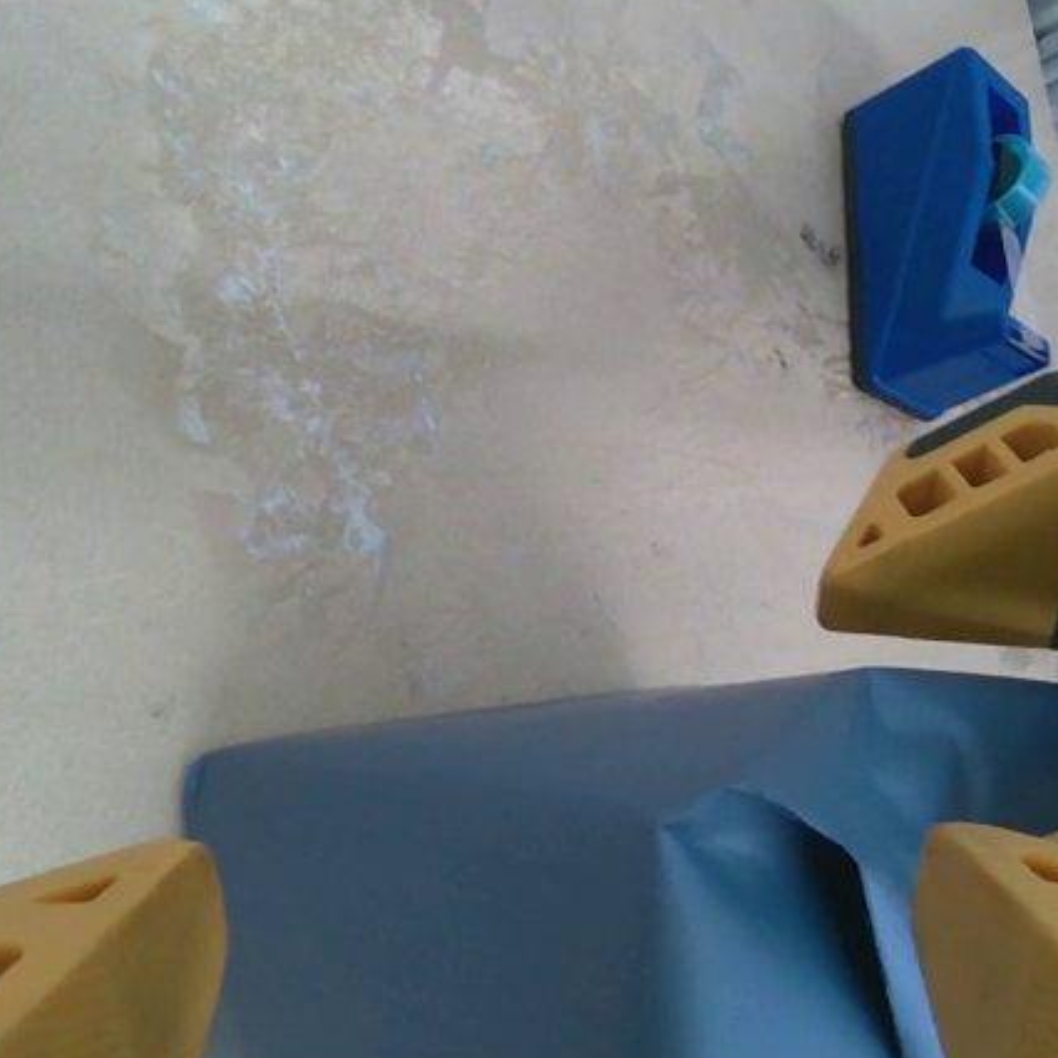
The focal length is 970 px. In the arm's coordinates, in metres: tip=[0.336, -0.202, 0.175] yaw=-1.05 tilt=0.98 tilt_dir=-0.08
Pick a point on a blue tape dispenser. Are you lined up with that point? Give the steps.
Blue tape dispenser: at (947, 242)
Where the gripper would land if lowered vertically: (91, 839)
Offset right in the picture ≈ 0.299 m
Offset up in the picture ≈ 0.246 m
Picture right, in the arm's axes = (cos(yaw), sin(yaw)) = (cos(-1.05), sin(-1.05)) = (0.498, -0.867)
Picture up, in the arm's axes = (-sin(yaw), cos(yaw)) = (0.867, 0.498)
Move = offset right · picture right + offset up · picture up = 0.299 · (0.498, -0.867) + 0.246 · (0.867, 0.498) = (0.362, -0.137) m
Goal = tip + move = (0.336, -0.202) + (0.362, -0.137) = (0.698, -0.339) m
Length of the move = √(0.362² + (-0.137)²) = 0.387 m
Lined up (within 0.02 m)? 0.387 ≥ 0.02, so no
